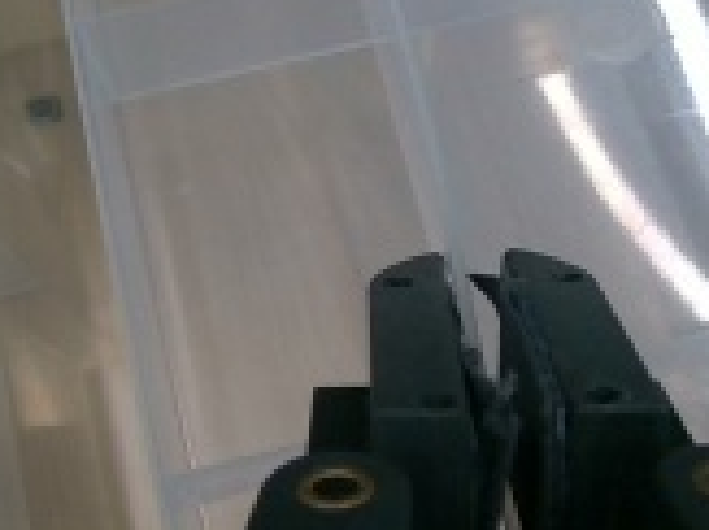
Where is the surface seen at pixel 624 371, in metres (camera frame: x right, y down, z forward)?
(0.024, 0.009, 0.082)

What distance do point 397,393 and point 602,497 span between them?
1.9 centimetres

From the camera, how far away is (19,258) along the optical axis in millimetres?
317

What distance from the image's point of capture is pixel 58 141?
0.332m

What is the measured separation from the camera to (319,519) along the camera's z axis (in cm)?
6.6

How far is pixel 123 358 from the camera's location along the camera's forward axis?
305 mm

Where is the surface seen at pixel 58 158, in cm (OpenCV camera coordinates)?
(-10.2, -3.7, 33.0)

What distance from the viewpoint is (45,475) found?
11.53 inches

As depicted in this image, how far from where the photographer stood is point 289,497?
0.227ft

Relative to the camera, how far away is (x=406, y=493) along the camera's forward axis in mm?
69

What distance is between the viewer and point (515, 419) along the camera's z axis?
0.086 meters

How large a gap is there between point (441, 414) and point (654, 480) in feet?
0.058

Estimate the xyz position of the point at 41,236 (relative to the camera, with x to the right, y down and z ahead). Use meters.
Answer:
(-0.104, -0.009, 0.320)

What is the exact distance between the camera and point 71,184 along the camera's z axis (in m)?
0.327
